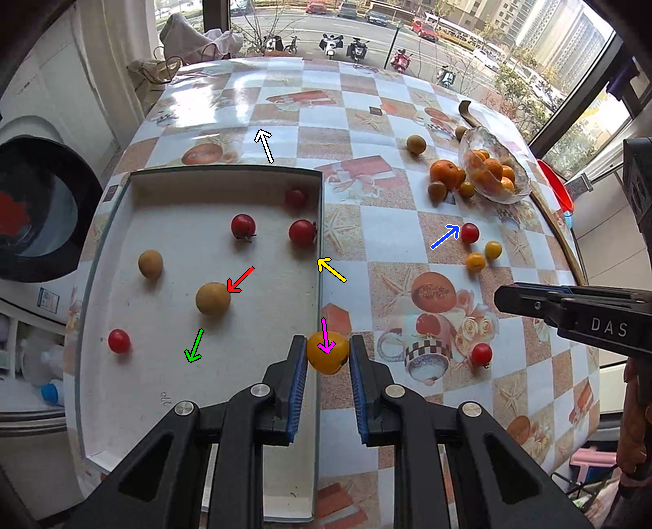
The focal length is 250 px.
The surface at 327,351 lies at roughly 0.113 metres from the camera.
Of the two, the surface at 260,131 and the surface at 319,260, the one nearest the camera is the surface at 319,260.
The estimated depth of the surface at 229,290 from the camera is 0.184 metres.
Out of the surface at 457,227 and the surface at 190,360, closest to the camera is the surface at 190,360.
